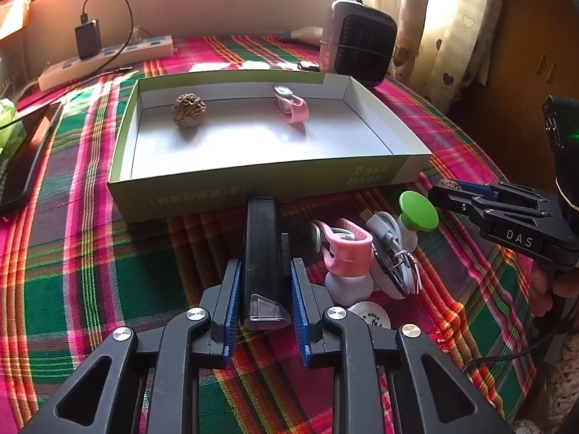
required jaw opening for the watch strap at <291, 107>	24 mm
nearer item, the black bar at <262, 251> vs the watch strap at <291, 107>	the black bar
